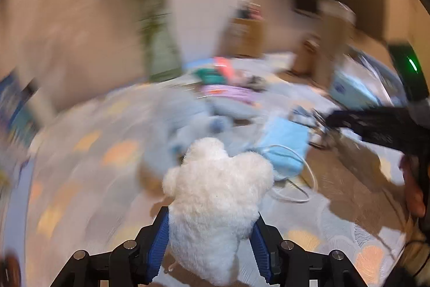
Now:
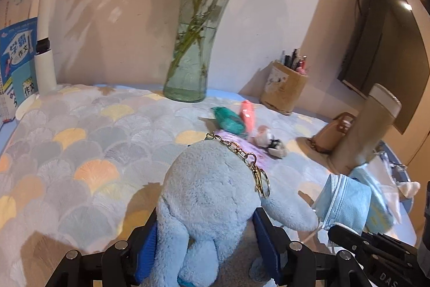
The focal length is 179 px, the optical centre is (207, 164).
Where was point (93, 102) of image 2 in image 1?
[94, 111]
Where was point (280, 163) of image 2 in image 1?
[266, 94]
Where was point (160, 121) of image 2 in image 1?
[156, 99]
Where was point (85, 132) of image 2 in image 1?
[97, 133]
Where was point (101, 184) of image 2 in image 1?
[127, 158]
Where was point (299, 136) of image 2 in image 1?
[276, 69]
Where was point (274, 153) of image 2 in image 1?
[257, 87]
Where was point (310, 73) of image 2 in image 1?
[267, 16]
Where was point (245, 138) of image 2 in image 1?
[228, 84]
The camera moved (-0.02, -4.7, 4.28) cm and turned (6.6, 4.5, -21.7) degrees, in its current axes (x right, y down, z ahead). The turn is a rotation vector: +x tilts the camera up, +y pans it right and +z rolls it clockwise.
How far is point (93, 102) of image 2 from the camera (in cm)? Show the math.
In image 1: (94, 111)
Lens distortion: too large to triangulate
Estimated depth ≈ 26.3 cm
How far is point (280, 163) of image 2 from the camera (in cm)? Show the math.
In image 1: (266, 94)
Lens distortion: too large to triangulate
Estimated depth ≈ 26.2 cm
